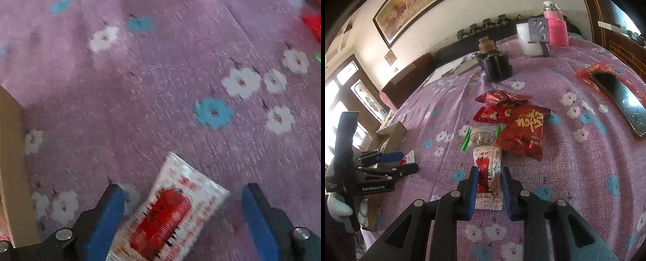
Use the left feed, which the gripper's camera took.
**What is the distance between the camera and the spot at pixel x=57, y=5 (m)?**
0.204 meters

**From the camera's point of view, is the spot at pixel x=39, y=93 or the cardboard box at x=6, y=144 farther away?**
the spot at pixel x=39, y=93

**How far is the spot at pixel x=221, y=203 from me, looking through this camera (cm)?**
11.8 centimeters

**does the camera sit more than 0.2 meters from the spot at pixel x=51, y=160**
no

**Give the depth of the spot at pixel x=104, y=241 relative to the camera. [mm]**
85 millimeters

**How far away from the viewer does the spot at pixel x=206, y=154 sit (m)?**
0.129 meters

